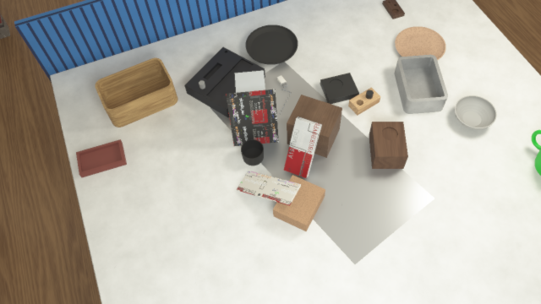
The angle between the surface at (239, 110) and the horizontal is 77 deg.
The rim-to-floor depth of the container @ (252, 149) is 3.3 cm.
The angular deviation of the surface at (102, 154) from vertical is 90 deg.
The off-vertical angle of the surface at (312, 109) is 90 deg.
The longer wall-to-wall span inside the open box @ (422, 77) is 12.8 cm.
